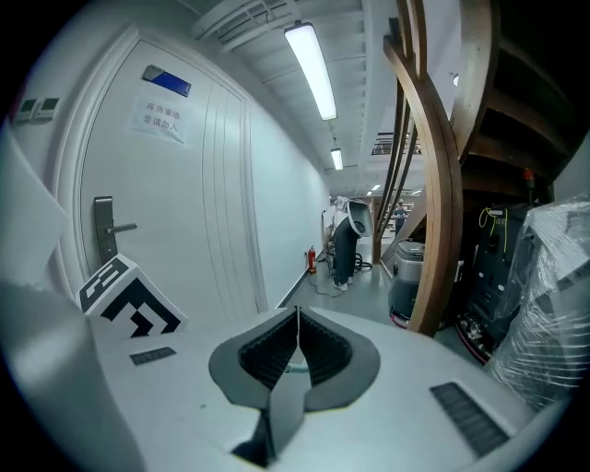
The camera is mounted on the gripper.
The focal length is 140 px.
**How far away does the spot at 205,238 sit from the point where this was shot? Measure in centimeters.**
It's 79.4 cm away.

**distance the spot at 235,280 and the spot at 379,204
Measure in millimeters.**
I get 2958 mm.

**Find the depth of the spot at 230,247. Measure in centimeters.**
Estimated at 100.3 cm.

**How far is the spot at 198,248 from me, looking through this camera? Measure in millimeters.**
752 mm, roughly.

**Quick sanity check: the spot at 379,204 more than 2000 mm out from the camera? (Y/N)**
Y

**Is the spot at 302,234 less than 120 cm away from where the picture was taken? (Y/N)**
N

